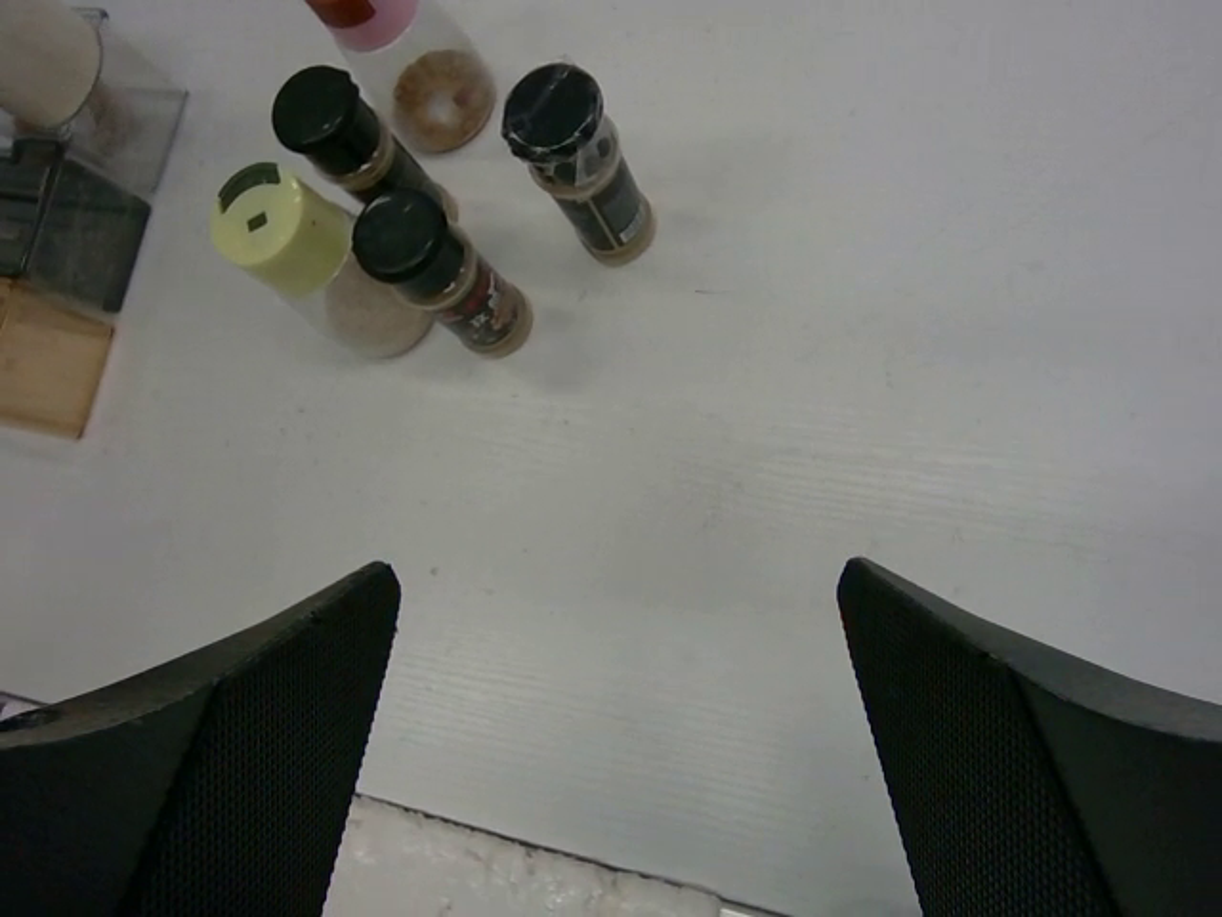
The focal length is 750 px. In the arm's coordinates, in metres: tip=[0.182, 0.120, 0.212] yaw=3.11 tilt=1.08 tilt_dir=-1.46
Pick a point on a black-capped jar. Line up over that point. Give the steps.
Black-capped jar: at (558, 128)
Spot straight below the gripper: (735, 588)
Gap right in the picture ≈ -0.050 m
Gap up in the picture ≈ 0.168 m
Picture right, in the arm's axes = (cos(yaw), sin(yaw)) = (cos(3.11), sin(3.11)) = (-1.000, 0.032)
Picture up, in the arm's axes = (-sin(yaw), cos(yaw)) = (-0.032, -1.000)
Move = gap right × picture right + gap up × picture up = -0.050 × (-1.000, 0.032) + 0.168 × (-0.032, -1.000) = (0.045, -0.170) m
Goal = tip + move = (0.182, 0.120) + (0.045, -0.170) = (0.227, -0.050) m
Distance to move = √(0.045² + (-0.170)²) = 0.176 m
Lined up before moving (within 0.02 m)? 0.176 ≥ 0.02, so no
